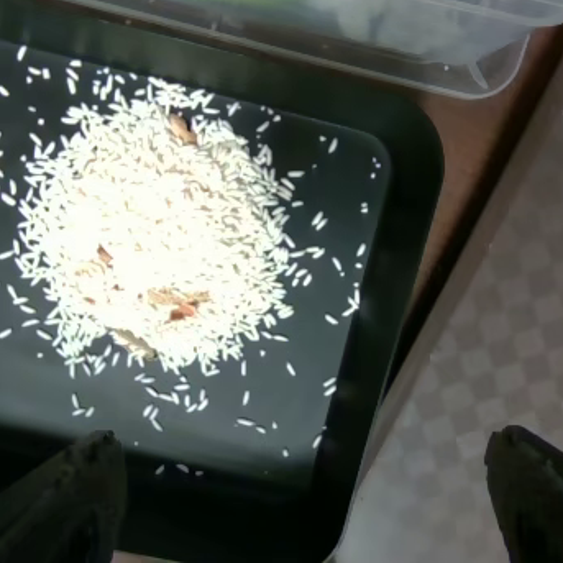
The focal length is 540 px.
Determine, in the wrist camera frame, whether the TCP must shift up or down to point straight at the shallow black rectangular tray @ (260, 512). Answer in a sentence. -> To point straight at the shallow black rectangular tray, the robot's hand shifts in its camera picture down.
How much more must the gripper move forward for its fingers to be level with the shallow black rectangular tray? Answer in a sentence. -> For the fingertips to be even with the shallow black rectangular tray, the arm must advance 9.6cm.
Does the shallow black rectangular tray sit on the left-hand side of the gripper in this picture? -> Yes.
